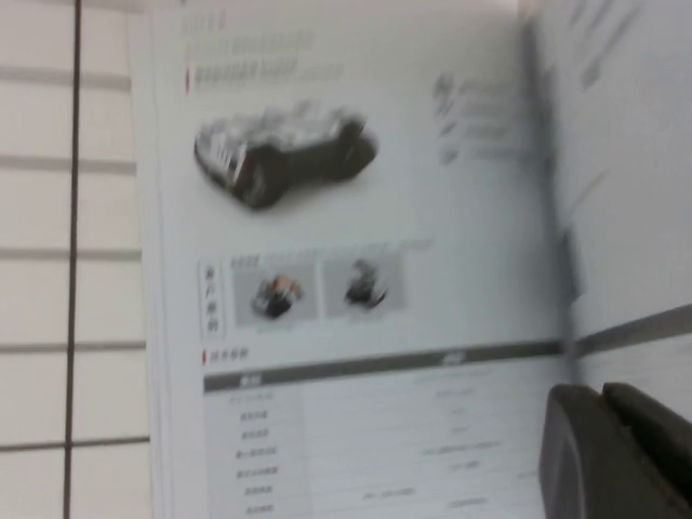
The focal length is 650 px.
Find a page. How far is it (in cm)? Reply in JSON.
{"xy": [354, 302], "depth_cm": 32.0}
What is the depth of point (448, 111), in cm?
35.5
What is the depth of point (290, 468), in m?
0.301
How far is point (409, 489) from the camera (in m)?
0.308
